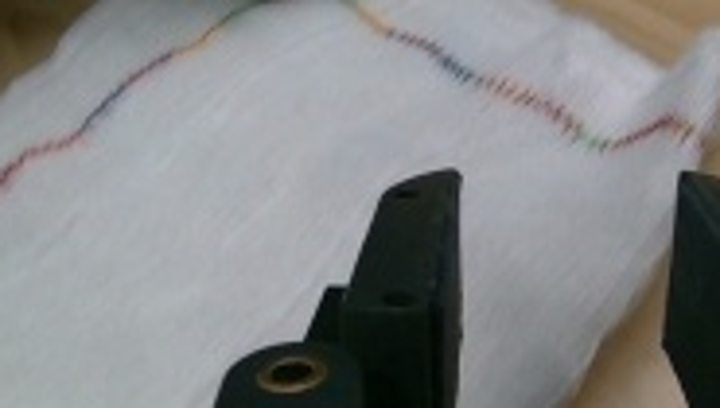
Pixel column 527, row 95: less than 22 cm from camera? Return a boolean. true
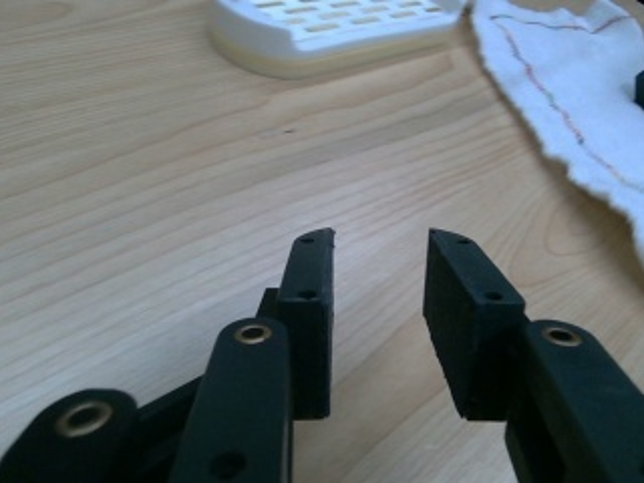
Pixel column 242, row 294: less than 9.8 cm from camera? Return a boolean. false
